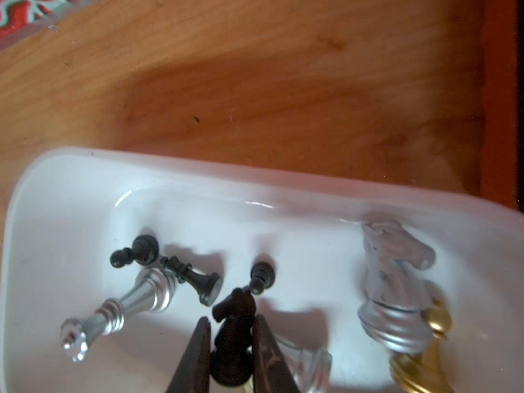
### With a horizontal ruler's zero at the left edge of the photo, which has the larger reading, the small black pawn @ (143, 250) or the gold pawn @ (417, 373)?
the gold pawn

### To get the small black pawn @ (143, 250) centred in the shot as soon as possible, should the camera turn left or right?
left

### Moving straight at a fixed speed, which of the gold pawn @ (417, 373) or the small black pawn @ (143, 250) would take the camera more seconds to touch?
the small black pawn

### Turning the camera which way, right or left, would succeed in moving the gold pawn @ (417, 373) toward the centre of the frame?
right

